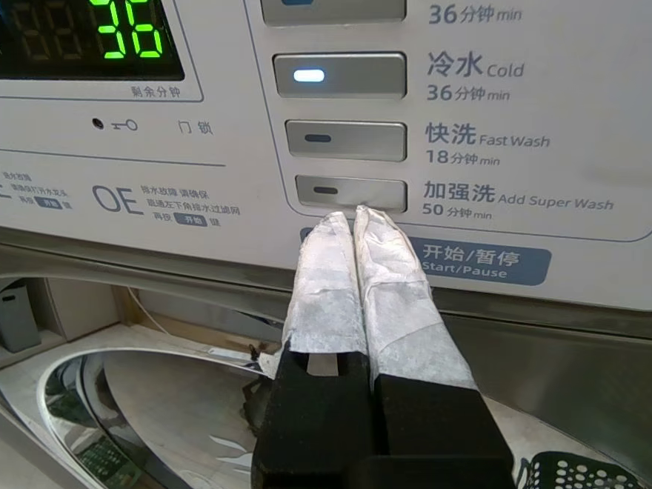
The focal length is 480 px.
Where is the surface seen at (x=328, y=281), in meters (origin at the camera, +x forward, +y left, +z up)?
(0.103, 0.000, -0.008)

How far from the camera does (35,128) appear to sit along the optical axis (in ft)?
0.47

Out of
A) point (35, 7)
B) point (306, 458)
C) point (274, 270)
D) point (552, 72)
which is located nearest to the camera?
point (306, 458)

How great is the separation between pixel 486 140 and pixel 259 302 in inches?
3.95

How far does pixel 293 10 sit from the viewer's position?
99 mm

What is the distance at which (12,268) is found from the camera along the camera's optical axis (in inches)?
8.45

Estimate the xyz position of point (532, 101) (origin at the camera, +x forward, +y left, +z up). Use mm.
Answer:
(100, -42, 29)

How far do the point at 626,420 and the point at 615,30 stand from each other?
139mm

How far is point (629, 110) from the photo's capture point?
0.316 ft

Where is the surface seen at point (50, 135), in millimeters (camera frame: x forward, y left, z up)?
(144, 85, 34)

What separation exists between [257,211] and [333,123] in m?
0.04

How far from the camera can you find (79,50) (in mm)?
122

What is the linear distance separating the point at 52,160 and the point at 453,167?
124mm

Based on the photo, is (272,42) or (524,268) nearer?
(272,42)

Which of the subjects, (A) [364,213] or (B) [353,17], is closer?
(B) [353,17]

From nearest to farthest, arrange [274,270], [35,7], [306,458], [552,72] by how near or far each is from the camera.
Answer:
[306,458] < [552,72] < [35,7] < [274,270]

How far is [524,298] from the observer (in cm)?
13.9

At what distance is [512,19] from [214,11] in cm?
6.1

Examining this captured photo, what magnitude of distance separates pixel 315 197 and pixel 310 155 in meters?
0.01

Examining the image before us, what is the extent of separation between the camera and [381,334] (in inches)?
3.50

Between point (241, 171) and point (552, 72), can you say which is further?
point (241, 171)

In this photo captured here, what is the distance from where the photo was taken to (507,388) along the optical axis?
0.17m

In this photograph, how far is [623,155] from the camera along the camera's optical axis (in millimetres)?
103
